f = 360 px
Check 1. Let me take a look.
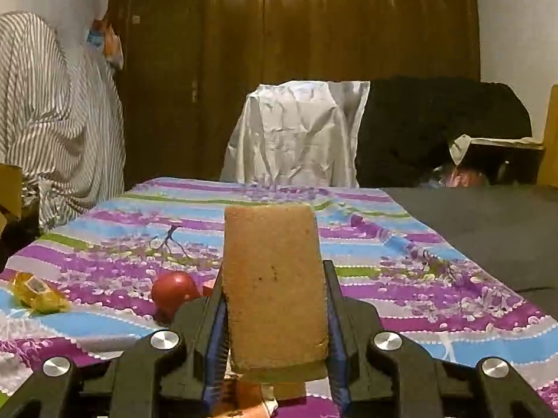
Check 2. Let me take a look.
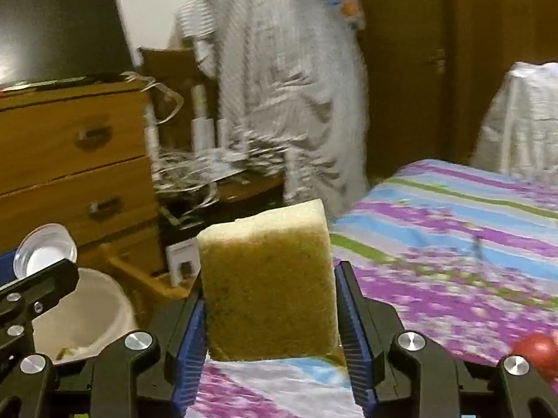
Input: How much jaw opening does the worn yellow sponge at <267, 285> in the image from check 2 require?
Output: 1.5 in
